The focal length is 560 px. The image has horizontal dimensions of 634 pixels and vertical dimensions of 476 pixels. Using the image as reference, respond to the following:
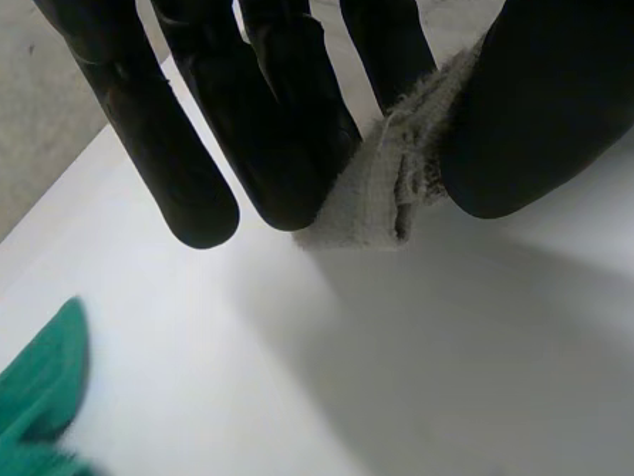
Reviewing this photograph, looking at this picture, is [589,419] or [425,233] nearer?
[589,419]

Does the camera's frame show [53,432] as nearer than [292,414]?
No

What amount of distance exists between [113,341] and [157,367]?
2.03 inches

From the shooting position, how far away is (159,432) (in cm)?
21.8

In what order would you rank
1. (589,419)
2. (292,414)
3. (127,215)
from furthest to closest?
(127,215) → (292,414) → (589,419)

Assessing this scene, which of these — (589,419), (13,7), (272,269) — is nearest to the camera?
(589,419)

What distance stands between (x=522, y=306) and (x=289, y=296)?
0.310 feet

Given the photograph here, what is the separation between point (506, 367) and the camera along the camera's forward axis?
5.59 inches

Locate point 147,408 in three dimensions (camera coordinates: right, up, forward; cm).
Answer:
(-6.9, -7.0, 23.2)

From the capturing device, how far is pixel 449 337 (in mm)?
158

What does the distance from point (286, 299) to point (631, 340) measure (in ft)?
0.408

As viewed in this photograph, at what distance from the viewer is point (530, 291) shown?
15.0 centimetres

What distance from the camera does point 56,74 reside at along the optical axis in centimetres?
58.9

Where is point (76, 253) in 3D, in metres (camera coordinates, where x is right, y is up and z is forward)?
(-0.172, -0.011, 0.408)

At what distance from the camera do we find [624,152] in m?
0.158

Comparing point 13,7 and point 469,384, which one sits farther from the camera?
point 13,7

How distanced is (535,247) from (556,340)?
0.030m

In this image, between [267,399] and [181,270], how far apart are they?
11.5cm

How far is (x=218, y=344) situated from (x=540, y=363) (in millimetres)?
132

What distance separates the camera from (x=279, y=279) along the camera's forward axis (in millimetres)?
227

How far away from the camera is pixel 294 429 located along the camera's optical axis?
0.175m

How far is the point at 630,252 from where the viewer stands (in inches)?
5.50

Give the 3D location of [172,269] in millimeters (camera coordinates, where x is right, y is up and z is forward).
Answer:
(-74, -16, 292)
